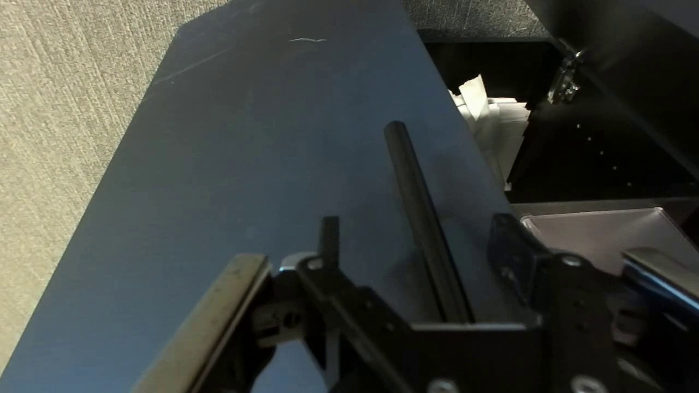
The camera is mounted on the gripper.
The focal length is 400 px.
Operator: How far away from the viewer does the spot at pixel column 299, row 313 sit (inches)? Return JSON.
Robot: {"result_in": 4.6}
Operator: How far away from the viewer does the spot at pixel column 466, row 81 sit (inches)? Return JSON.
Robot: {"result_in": 28.7}
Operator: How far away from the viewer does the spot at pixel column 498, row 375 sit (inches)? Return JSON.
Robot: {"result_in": 3.2}
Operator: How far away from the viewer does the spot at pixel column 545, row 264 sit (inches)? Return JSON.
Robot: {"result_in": 5.0}
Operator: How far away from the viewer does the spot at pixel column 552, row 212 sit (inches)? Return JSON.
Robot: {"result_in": 16.3}
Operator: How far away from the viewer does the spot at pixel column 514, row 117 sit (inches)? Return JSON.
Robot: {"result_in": 28.0}
